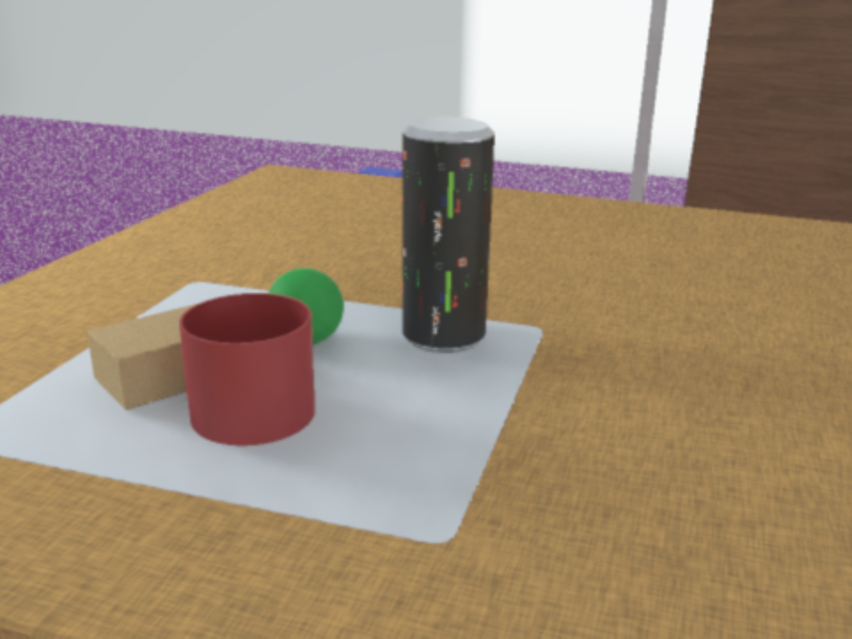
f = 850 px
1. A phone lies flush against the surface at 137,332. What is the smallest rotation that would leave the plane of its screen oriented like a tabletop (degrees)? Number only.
0
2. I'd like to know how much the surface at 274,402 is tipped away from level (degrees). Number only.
90
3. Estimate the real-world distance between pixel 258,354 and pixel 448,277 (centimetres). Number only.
14
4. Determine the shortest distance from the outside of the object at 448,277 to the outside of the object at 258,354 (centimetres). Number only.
8
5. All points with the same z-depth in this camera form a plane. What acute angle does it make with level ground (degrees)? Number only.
66
